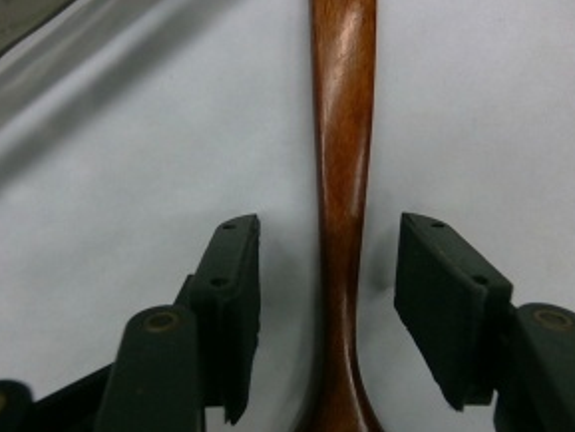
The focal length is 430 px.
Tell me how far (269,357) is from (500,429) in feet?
0.192

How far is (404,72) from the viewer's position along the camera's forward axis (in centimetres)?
11.1

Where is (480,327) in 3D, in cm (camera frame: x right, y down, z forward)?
(3.1, 1.8, 6.8)

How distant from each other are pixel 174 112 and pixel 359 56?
0.156ft

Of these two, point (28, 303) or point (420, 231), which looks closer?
point (420, 231)

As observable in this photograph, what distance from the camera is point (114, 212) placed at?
108 millimetres

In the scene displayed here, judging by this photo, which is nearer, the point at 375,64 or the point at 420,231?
the point at 420,231

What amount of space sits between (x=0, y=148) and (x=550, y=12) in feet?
0.473

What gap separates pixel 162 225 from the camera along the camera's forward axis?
109 mm

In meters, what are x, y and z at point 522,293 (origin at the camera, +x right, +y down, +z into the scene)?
(0.064, 0.021, 0.116)

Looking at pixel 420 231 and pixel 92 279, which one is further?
pixel 92 279

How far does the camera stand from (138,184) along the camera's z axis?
108 millimetres

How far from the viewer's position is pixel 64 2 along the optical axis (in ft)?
0.322

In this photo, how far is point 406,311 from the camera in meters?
0.091

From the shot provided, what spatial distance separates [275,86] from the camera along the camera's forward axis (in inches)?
4.30

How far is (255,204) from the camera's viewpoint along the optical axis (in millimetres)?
110

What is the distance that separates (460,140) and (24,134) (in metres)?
0.110

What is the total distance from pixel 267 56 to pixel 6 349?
0.320 feet

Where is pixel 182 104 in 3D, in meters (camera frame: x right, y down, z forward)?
(-0.026, -0.028, 0.108)

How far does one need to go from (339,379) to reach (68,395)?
0.183 ft

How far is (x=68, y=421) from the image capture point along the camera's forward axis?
0.061 metres
